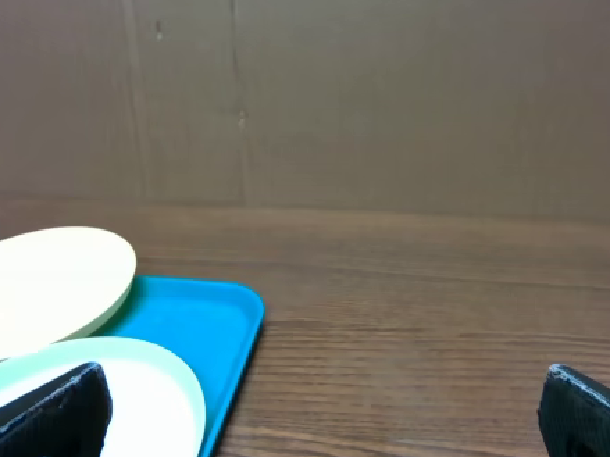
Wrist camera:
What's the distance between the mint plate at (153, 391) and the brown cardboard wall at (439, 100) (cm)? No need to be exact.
44 centimeters
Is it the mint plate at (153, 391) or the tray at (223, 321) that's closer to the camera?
the mint plate
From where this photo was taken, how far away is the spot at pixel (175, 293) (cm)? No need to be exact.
44 centimeters
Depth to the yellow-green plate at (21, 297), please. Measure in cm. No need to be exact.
43 centimeters
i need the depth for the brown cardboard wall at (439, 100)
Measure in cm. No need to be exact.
54 centimeters
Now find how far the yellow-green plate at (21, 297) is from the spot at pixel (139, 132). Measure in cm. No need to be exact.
28 centimeters
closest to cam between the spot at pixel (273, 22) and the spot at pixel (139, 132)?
the spot at pixel (273, 22)
